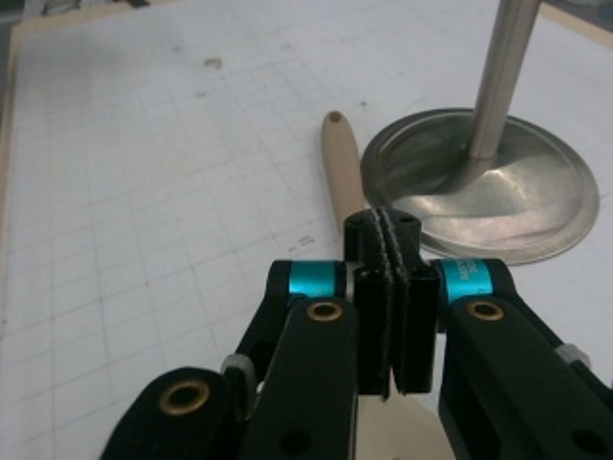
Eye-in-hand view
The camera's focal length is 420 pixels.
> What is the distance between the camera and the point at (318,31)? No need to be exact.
roughly 43 cm
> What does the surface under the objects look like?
It is a white surface marked with faint grid lines and a few smudges.
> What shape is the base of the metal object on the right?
The base is a round, flat disc.
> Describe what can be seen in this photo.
A black robotic gripper with shiny blue parts reaches in from the bottom, over a white surface with grid lines. Beyond its closed fingers lies a beige utensil with a hole near the end of its handle. To the right, a silver metal pole rises from a wide base.
